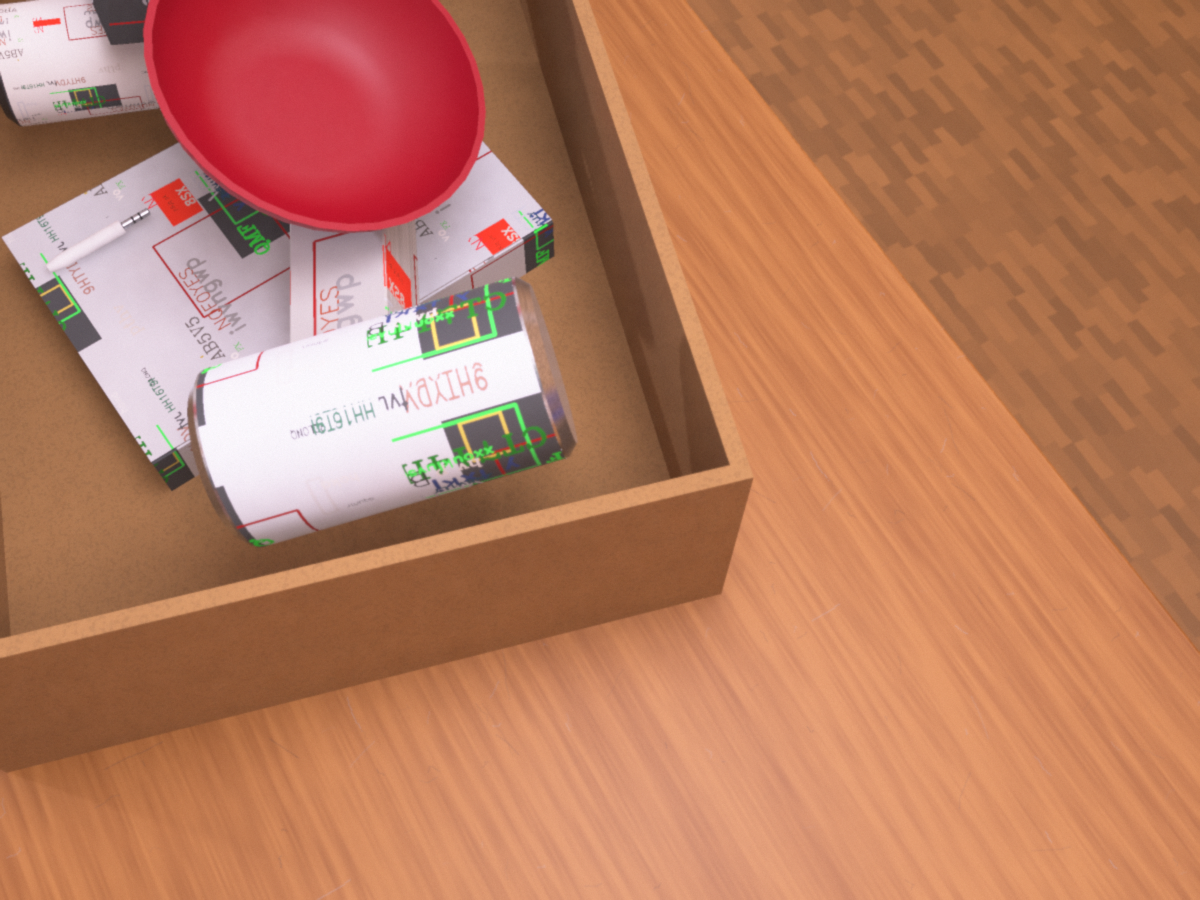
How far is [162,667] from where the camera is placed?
46.9 centimetres

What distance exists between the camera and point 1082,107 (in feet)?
4.992

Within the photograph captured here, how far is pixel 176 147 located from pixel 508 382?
0.287m

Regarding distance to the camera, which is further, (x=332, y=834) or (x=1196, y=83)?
(x=1196, y=83)

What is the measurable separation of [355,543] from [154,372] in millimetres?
115

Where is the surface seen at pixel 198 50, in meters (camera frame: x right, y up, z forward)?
(-0.161, 0.160, 0.527)

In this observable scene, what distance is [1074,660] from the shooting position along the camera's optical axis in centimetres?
55.2

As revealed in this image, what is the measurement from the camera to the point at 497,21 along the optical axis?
0.699 metres

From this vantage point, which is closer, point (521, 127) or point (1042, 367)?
point (521, 127)

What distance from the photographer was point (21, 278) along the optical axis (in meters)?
0.625

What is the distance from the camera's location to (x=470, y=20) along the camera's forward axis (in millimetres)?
699

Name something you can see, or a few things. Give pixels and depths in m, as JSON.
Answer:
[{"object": "plug", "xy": [94, 242], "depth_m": 0.592}, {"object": "bowl", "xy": [320, 104], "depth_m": 0.554}]

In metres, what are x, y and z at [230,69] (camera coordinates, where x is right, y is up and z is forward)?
(-0.152, 0.156, 0.539)

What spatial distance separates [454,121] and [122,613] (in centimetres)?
24.9

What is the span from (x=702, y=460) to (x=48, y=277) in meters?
0.312

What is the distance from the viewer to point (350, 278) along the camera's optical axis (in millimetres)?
536

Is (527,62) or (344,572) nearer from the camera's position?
(344,572)

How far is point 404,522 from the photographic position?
1.879 feet
